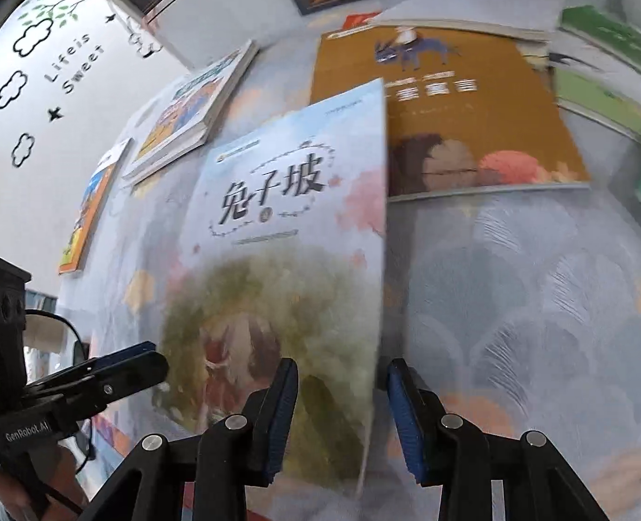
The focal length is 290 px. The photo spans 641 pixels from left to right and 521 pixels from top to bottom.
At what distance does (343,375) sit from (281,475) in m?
0.069

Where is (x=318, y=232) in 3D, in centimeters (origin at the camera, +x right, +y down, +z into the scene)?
(-0.1, -1.5, 15.3)

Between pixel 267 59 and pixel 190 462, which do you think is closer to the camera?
pixel 190 462

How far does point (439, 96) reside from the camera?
0.494 ft

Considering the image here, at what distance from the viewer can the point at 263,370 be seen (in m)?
0.144

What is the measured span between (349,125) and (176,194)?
0.588ft

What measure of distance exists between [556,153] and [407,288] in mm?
114

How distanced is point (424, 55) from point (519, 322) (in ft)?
0.642

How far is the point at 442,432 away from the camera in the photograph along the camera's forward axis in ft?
0.215

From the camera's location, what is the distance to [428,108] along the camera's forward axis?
0.496ft

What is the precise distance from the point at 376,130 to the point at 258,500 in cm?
22.4

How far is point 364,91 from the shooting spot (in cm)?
16.9

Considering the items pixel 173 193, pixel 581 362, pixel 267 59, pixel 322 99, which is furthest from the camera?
pixel 267 59

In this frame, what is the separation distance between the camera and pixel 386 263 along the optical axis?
0.446ft

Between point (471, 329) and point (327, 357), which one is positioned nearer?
point (471, 329)

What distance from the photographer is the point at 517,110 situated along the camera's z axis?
123 millimetres

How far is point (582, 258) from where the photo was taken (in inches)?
3.67

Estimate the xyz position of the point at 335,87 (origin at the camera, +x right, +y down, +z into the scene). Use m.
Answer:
(0.010, -0.136, 0.195)

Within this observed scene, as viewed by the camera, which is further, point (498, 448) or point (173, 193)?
point (173, 193)

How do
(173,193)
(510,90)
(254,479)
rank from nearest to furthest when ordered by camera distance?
(254,479) → (510,90) → (173,193)

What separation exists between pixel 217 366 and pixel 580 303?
0.199 metres

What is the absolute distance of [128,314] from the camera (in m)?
0.228

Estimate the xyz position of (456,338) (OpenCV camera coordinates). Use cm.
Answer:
(5.8, 3.3, 11.0)
